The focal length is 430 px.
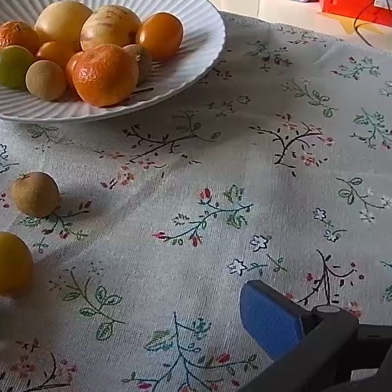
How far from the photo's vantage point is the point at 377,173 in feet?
0.842

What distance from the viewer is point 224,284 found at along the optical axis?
19.9cm

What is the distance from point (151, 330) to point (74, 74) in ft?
0.477

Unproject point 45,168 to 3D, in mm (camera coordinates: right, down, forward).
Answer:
(-88, -16, 242)

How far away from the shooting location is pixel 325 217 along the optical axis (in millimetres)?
233

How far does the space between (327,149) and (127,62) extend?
0.134 metres

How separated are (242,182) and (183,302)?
0.256 feet

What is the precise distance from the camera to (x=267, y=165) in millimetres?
249

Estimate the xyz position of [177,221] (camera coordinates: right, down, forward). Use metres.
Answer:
(-0.009, 0.013, 0.222)

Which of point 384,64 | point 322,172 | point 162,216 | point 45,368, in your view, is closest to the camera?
point 45,368

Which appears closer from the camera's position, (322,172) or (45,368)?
(45,368)

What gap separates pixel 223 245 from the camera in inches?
8.35

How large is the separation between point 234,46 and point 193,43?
55 millimetres

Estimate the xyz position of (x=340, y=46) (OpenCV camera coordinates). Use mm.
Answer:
(133, -129, 354)

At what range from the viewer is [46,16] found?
28.6 cm

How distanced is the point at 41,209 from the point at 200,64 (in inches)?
5.16

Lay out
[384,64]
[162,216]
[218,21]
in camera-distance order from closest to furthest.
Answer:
[162,216] → [218,21] → [384,64]

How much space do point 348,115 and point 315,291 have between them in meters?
0.147

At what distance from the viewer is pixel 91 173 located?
0.779 feet

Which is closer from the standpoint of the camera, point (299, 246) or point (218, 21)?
point (299, 246)

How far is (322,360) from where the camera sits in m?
0.075

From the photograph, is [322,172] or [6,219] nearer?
[6,219]

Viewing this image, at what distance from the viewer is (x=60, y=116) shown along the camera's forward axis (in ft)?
0.727
